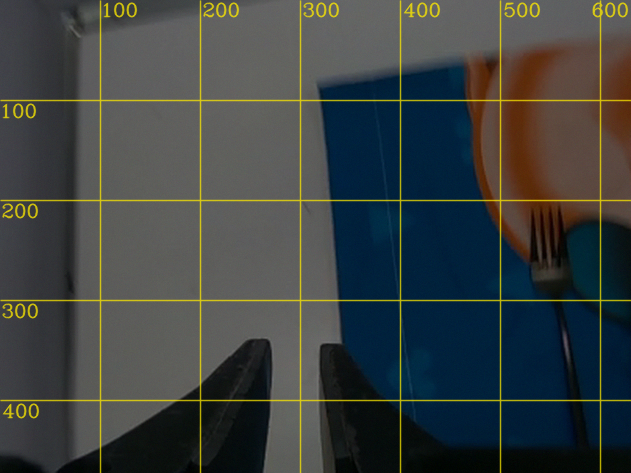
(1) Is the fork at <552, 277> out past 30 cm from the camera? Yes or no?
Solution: yes
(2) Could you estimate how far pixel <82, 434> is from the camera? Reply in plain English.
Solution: Pixel <82, 434> lies at roughly 45.7 cm from the camera.
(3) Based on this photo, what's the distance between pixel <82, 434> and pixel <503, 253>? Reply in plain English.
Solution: The actual distance between pixel <82, 434> and pixel <503, 253> is close to 34.3 cm.
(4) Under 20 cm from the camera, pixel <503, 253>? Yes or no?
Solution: no
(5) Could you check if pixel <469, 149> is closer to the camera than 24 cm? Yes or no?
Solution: no
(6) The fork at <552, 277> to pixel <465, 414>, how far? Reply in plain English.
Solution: Going straight from the fork at <552, 277> to pixel <465, 414> covers 11.1 cm.
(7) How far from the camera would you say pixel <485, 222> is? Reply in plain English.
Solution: The distance between the lens and pixel <485, 222> is 43.6 cm.
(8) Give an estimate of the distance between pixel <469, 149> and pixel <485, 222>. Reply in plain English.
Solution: The distance separating pixel <469, 149> and pixel <485, 222> is roughly 5.7 cm.
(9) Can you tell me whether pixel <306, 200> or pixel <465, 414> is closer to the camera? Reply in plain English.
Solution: When pixel <306, 200> and pixel <465, 414> are compared by distance to the camera, the closer is pixel <465, 414>.
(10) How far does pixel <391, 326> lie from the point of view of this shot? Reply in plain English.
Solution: In this image, the depth of pixel <391, 326> is roughly 43.0 cm.
